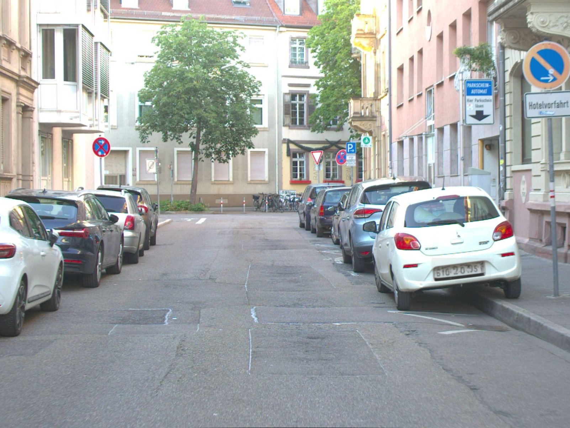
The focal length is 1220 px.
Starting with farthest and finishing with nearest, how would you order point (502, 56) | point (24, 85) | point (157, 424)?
point (24, 85) > point (502, 56) > point (157, 424)

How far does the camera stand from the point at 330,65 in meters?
77.9

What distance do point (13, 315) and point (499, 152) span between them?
19.0 metres

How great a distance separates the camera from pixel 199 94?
7106cm

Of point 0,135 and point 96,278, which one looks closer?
point 96,278

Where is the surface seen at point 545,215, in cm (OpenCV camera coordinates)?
(515, 2, 2416)

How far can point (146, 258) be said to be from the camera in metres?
25.1

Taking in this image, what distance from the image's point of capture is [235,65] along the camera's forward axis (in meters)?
70.2

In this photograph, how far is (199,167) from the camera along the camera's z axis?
7847 cm

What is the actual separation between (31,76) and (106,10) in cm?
932

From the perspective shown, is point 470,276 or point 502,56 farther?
point 502,56

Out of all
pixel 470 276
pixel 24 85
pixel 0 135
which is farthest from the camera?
pixel 24 85

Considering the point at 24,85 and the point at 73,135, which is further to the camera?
the point at 73,135

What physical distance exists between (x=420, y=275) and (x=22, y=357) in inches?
221

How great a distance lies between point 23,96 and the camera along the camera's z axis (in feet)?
105

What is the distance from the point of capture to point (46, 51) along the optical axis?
35698mm

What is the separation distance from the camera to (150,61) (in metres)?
76.8

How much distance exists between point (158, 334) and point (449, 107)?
24.2 m

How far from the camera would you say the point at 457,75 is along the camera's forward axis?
34.5m

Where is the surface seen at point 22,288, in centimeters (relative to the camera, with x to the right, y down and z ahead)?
(-271, 76, 1262)

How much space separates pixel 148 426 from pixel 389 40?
45949mm

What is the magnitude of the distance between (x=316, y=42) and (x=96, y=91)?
40124 mm

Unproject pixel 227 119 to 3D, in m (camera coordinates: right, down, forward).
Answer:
(-3.27, -5.32, 69.14)
